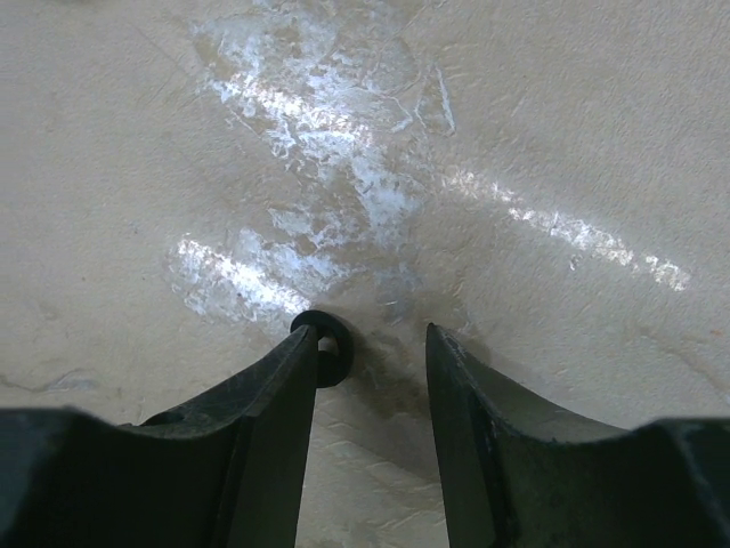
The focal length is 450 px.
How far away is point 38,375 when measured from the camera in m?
0.186

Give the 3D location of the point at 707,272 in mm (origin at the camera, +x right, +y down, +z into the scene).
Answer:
(104, -3, 138)

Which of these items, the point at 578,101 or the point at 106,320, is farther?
the point at 106,320

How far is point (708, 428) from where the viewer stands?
0.033 m

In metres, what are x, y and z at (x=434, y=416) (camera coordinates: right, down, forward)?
(0.017, 0.037, 0.124)

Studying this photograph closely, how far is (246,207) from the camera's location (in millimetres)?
162

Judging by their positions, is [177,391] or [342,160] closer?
[342,160]

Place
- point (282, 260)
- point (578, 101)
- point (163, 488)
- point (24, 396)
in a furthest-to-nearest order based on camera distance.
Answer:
point (24, 396), point (282, 260), point (578, 101), point (163, 488)

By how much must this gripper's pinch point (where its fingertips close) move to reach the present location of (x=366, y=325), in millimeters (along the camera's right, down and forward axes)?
(-1, -2, 9)

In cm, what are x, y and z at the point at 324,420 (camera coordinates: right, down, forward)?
(-1.8, 5.1, 16.5)

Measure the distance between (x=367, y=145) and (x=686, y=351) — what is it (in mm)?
123

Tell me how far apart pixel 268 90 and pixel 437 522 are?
0.543 ft

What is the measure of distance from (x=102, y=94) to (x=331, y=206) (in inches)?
3.91

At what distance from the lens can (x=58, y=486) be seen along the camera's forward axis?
0.033m

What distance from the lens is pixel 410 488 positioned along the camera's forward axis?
162mm

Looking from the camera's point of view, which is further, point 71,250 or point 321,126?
point 71,250

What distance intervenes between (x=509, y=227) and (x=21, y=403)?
21.1 centimetres

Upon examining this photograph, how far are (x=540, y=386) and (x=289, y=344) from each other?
0.086 meters

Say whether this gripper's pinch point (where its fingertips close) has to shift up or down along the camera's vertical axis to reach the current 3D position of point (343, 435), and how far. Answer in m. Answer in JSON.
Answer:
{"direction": "down", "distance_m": 0.039}

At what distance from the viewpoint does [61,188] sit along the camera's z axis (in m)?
0.175

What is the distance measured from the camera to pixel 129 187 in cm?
17.0

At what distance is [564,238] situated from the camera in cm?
14.4

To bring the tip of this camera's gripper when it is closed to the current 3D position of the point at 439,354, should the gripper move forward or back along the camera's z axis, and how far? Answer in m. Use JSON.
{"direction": "back", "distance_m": 0.033}

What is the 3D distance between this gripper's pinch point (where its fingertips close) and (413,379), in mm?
24

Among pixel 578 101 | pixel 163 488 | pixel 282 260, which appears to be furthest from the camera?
pixel 282 260

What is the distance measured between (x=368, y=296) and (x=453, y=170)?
0.051 m

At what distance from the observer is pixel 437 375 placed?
118 millimetres
